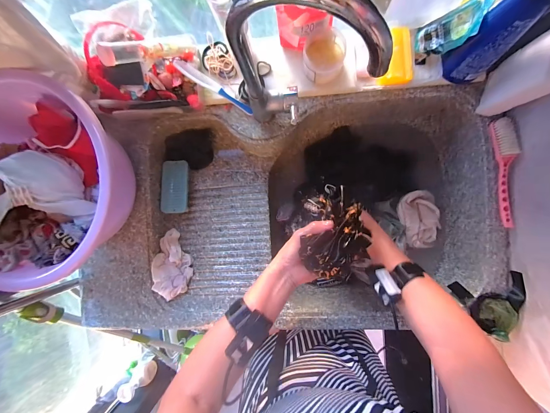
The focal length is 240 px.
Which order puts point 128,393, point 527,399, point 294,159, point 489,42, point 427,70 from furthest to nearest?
point 128,393, point 294,159, point 427,70, point 489,42, point 527,399

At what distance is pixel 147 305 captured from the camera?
0.585 metres

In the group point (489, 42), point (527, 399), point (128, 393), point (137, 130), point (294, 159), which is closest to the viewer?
point (527, 399)

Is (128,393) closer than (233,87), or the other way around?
(233,87)

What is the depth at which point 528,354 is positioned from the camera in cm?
47.4

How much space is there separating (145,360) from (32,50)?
1198 millimetres

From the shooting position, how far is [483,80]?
0.488m

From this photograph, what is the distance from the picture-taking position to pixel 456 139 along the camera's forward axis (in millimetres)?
590

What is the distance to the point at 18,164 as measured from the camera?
1.481 ft

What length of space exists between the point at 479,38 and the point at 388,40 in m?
0.308

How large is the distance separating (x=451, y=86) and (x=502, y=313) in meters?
0.466

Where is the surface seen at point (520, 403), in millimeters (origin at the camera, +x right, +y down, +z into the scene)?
(259, 207, 252)

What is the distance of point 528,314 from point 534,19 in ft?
1.695

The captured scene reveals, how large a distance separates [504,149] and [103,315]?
98.0 cm

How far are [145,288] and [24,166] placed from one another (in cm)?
34.4

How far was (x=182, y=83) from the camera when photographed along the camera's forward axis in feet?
1.697

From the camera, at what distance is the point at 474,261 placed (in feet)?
1.807

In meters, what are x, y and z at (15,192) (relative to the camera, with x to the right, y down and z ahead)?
(-0.485, -0.027, 0.447)

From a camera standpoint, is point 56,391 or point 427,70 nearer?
point 427,70

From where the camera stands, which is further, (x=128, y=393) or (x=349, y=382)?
(x=128, y=393)

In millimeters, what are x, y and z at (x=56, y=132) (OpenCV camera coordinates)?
(-422, -143, 461)

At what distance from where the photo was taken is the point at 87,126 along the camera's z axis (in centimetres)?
41.5

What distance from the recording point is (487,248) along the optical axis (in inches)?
20.26
